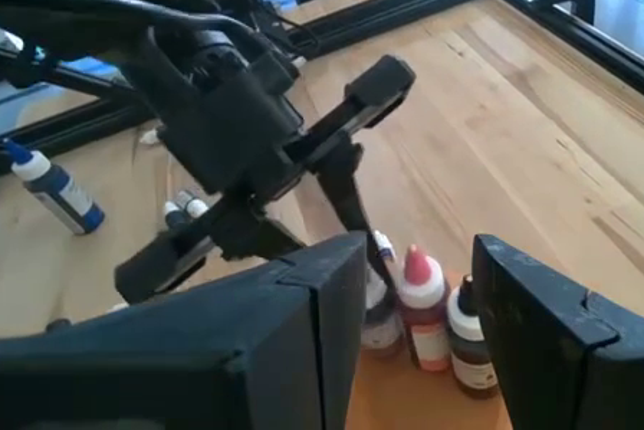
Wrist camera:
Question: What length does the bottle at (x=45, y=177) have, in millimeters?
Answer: Best guess, 117 mm.

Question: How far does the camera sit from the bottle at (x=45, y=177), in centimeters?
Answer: 44.1 cm or so.

